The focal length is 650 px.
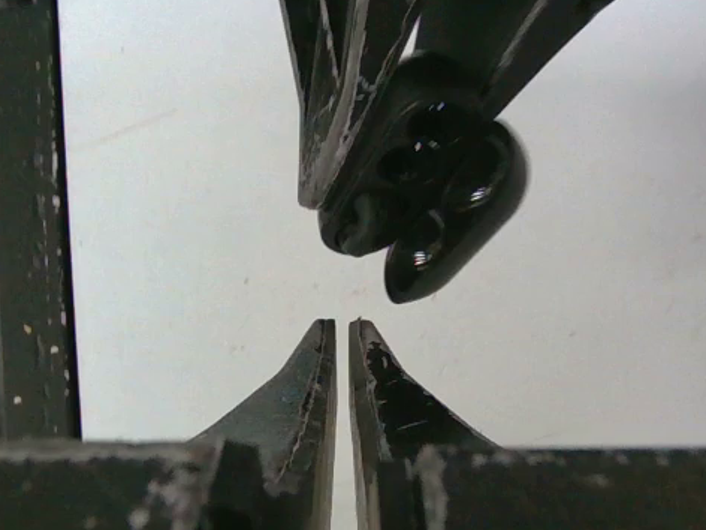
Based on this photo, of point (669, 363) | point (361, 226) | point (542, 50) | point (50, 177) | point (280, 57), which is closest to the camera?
point (542, 50)

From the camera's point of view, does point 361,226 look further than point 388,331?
No

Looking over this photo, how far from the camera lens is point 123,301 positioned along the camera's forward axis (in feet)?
1.384

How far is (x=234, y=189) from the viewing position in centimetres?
43.7

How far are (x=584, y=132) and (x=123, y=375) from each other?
37.1cm

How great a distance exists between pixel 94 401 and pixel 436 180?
330mm

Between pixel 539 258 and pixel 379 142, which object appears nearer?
pixel 379 142

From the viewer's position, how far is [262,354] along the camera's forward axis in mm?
436

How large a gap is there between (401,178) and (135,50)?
0.326 meters

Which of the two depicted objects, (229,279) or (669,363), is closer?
(229,279)

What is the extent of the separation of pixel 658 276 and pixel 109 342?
0.398 metres

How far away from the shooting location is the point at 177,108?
1.419 ft

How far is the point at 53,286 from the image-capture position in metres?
0.413

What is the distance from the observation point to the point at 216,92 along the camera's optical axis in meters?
0.437

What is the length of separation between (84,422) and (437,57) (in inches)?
14.01

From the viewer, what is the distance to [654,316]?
1.587 feet

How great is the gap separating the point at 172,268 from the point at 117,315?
4.7cm

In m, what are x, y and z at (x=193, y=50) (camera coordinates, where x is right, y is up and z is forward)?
(-0.109, 0.147, 0.436)

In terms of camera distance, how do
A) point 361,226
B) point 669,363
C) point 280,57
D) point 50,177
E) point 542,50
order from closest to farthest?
point 542,50 < point 361,226 < point 50,177 < point 280,57 < point 669,363

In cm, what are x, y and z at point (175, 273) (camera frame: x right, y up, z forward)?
(-11.9, -0.5, 42.8)

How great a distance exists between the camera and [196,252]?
1.414 ft

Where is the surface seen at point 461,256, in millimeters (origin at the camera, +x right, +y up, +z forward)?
(30, 2, 180)

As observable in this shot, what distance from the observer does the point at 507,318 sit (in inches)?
18.30
